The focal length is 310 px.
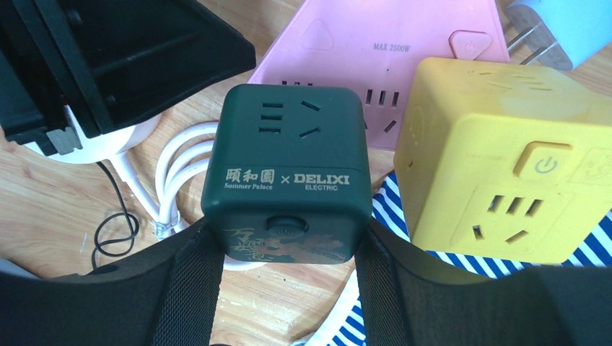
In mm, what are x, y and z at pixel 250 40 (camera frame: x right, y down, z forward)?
(-30, -76, 178)

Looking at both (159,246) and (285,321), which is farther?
(285,321)

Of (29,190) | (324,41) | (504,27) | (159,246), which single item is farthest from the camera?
(29,190)

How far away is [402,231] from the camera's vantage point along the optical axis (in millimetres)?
207

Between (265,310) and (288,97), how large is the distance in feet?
0.66

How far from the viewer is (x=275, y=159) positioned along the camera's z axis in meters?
0.10

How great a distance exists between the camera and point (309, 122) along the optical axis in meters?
0.11

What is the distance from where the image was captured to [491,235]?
11.0 centimetres

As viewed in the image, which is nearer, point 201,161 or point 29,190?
point 201,161

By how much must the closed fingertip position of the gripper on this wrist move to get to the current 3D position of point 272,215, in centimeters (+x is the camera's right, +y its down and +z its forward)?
(-0.3, -0.6, -5.4)

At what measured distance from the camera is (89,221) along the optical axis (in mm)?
239

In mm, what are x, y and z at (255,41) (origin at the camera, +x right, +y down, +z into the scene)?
(-28, -75, 178)

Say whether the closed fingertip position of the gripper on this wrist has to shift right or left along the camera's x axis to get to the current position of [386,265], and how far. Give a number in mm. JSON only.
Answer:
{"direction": "right", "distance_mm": 29}

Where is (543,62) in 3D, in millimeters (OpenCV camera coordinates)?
(129, -58, 164)

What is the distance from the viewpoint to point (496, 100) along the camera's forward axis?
0.10 meters

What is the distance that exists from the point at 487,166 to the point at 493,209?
19mm

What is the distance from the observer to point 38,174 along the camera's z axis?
0.748 ft

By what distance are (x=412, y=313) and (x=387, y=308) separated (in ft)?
0.07

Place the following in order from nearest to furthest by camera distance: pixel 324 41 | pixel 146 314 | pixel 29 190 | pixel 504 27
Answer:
pixel 146 314, pixel 324 41, pixel 504 27, pixel 29 190

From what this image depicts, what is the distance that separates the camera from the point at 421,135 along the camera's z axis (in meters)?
0.12

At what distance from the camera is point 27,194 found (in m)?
0.23

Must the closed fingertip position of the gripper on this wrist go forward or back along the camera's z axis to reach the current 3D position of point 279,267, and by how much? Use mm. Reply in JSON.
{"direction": "forward", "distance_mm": 88}

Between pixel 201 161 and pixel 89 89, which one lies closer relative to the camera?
pixel 89 89

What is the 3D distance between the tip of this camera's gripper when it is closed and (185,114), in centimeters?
10.2

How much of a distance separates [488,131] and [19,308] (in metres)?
0.11

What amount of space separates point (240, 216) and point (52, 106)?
6.9 centimetres

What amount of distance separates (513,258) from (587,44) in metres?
0.11
